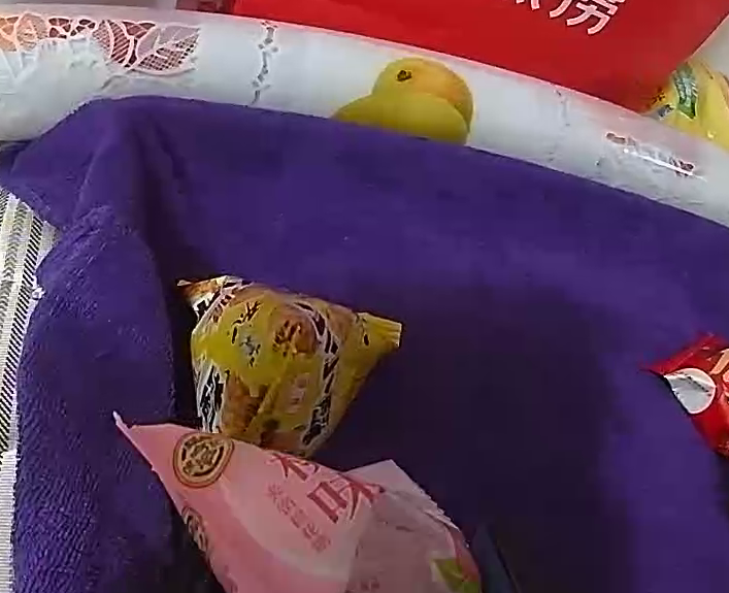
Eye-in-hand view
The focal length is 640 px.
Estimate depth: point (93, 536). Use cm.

12.0

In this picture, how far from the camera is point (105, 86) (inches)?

7.5

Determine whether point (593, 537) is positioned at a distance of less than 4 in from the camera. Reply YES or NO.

NO

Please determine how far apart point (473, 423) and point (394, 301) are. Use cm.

5.2

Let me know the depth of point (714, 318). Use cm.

29.0

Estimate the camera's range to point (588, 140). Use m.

0.255

